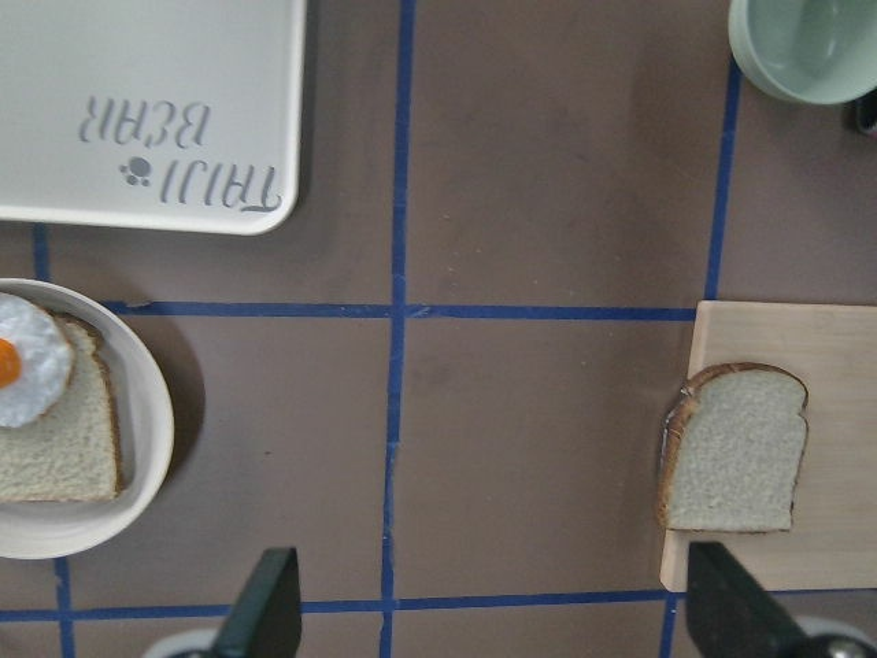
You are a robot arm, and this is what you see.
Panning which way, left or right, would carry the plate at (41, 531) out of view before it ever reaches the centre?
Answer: Right.
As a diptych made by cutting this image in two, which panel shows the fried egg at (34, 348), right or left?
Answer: Left.
